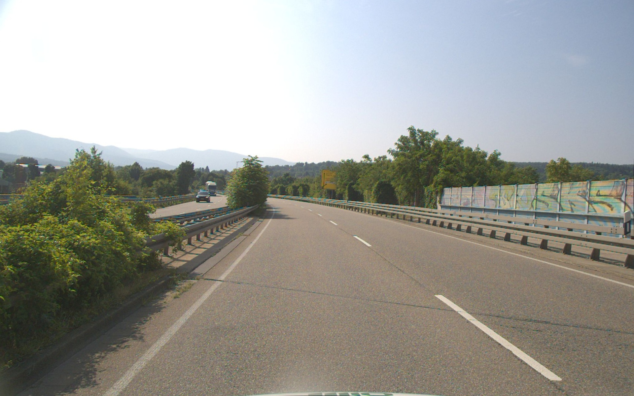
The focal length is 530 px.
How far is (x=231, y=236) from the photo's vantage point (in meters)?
18.6

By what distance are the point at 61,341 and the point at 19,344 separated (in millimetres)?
351

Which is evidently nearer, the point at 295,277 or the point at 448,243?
the point at 295,277

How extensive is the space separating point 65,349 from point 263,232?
54.8 feet

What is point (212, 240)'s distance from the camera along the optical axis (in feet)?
54.1

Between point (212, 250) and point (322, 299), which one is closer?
point (322, 299)

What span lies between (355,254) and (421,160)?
3438 cm

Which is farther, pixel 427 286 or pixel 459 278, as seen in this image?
pixel 459 278

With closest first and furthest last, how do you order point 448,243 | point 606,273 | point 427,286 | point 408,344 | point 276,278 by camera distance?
point 408,344
point 427,286
point 276,278
point 606,273
point 448,243

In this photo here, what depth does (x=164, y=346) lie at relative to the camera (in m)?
5.41

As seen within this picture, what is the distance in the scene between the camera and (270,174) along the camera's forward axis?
37590mm

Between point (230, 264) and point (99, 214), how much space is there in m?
4.22

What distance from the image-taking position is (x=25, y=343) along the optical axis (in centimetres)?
488

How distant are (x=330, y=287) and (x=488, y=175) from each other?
95.9ft

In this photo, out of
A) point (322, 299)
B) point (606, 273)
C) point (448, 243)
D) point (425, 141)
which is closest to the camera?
point (322, 299)

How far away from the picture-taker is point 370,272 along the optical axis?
1071cm

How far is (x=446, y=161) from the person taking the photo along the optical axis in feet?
142

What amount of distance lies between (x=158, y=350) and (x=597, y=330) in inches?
194

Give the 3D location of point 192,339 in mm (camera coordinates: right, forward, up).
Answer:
(-1384, 5670, -1466)

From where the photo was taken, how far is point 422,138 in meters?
45.4

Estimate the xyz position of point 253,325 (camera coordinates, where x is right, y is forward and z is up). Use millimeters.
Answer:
(-814, 6333, -1479)

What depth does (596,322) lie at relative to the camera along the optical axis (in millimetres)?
6578

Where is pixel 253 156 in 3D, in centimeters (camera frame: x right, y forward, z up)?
(-490, 3803, 258)
